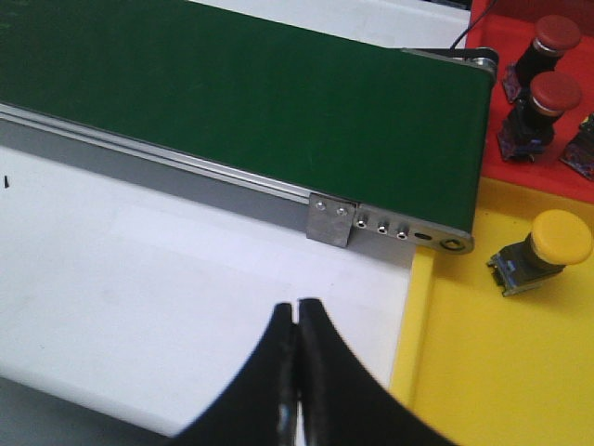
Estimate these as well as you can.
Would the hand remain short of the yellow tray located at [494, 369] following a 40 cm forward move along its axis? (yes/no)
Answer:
No.
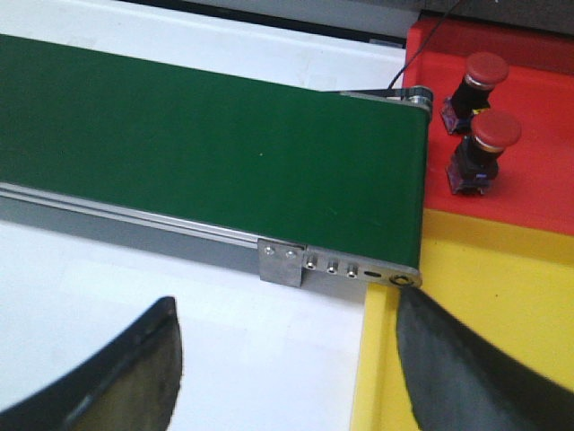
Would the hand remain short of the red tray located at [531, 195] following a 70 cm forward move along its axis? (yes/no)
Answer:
No.
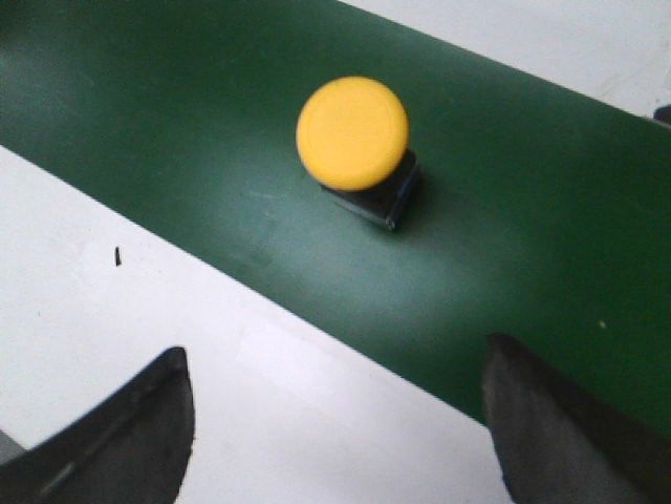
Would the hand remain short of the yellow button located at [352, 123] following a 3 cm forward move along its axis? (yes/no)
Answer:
Yes.
